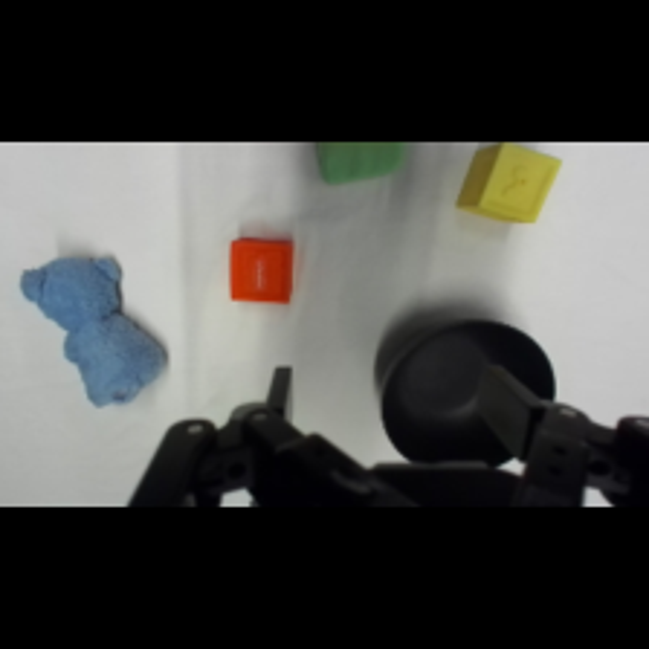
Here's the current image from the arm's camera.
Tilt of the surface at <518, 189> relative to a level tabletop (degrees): 2°
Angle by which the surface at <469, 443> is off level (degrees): 59°
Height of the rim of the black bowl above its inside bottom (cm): 5.2 cm
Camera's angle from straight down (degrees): 16°
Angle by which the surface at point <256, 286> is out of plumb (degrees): 88°
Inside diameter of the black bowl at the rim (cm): 16.3 cm
